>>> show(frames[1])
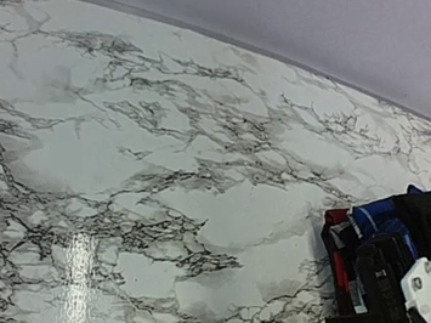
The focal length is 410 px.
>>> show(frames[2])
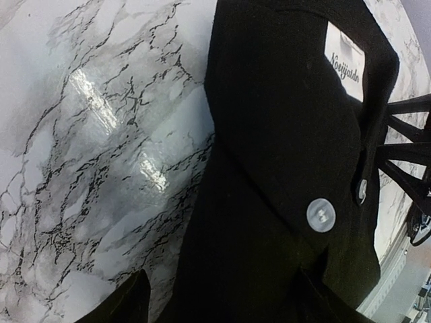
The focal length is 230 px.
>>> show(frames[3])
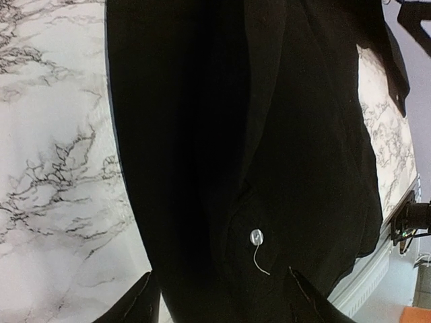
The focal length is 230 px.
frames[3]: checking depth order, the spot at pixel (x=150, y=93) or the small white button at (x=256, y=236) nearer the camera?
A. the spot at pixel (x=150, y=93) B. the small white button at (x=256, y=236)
A.
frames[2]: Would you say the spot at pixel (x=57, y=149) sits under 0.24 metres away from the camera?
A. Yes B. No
A.
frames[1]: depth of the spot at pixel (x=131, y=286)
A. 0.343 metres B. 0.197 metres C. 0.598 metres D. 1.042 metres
A.
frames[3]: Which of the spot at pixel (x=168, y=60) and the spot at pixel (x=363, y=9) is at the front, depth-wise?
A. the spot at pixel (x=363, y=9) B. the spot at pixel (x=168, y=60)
B.
